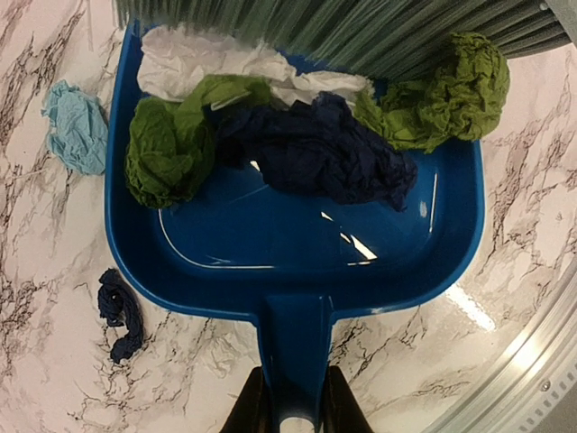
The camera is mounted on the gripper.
depth at the blue dustpan located at (297,244):
10.0 centimetres
line length the blue dustpan located at (297,244) to the surface at (112,215):
6.0 centimetres
the dark blue wad located at (315,149) depth (from camera):
8.6 centimetres
